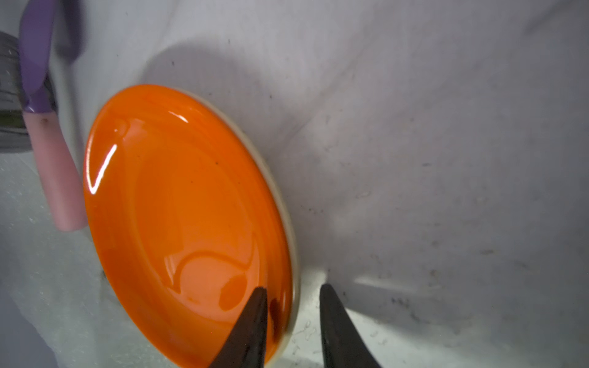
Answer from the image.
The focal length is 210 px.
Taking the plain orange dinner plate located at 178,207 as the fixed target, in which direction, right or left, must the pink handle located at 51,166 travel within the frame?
Right

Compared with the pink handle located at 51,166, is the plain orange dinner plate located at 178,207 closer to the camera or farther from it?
Closer

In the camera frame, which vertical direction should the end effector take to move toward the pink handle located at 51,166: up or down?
Up

